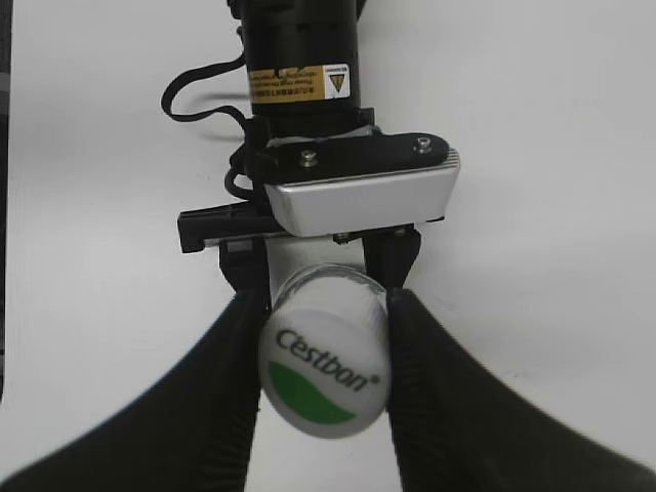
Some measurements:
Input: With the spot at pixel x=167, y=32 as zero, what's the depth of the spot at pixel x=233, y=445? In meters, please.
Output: -0.242 m
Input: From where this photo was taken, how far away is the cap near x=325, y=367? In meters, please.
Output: 0.100 m
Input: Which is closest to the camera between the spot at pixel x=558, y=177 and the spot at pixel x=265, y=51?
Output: the spot at pixel x=265, y=51
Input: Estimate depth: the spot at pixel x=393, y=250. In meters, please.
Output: 0.266 m
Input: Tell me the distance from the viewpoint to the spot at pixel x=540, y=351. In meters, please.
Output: 0.325 m
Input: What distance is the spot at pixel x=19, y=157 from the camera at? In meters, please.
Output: 0.318 m
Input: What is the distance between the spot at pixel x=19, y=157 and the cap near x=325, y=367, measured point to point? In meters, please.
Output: 0.300 m
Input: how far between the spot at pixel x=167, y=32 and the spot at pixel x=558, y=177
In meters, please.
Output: 0.272 m
